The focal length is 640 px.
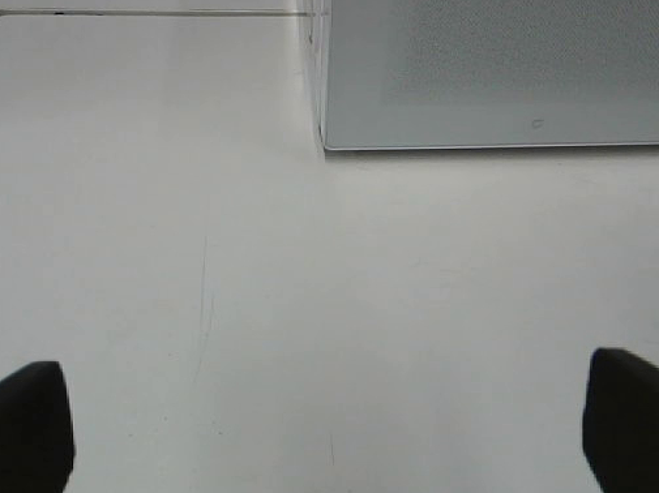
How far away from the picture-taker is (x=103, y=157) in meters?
0.54

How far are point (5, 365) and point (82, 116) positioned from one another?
9.81 inches

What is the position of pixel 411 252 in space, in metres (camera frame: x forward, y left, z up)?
(0.481, -0.061, -0.004)

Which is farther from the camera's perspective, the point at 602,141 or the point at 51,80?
the point at 51,80

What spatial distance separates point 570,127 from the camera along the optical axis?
53.0 cm

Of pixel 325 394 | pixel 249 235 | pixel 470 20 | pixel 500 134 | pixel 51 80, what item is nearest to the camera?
pixel 325 394

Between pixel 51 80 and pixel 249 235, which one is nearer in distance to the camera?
pixel 249 235

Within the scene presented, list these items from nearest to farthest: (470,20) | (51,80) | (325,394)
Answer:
(325,394) < (470,20) < (51,80)

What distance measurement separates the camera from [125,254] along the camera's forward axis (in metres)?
0.47

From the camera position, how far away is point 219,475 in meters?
0.37

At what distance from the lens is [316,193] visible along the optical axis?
0.52 metres

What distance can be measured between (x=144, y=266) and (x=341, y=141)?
184 mm

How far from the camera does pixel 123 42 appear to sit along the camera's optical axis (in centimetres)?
64.6

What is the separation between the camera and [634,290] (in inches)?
18.34

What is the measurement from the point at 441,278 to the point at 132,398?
22.4 centimetres

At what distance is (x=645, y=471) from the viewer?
104mm

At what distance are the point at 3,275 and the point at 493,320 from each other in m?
0.34

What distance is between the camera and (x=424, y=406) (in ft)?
1.32

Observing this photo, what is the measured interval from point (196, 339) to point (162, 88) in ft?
0.92

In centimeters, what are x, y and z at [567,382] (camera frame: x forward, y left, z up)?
(41.6, -15.0, -8.6)

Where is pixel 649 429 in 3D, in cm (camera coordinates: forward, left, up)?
(10.1, -4.9, -2.8)

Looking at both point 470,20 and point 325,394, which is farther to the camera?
point 470,20

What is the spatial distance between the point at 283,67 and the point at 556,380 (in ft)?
1.26
